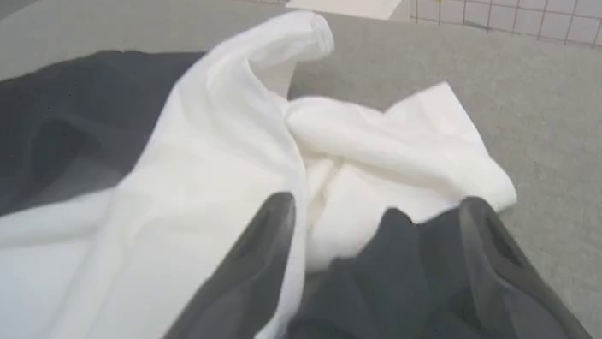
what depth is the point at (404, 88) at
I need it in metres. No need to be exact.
0.27 m.
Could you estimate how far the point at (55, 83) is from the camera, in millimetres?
272 mm.
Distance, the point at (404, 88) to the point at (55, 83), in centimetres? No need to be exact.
21 cm.
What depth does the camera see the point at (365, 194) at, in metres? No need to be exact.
0.19 m.
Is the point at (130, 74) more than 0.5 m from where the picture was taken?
No.
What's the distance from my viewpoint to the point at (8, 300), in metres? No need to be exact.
0.19 m.
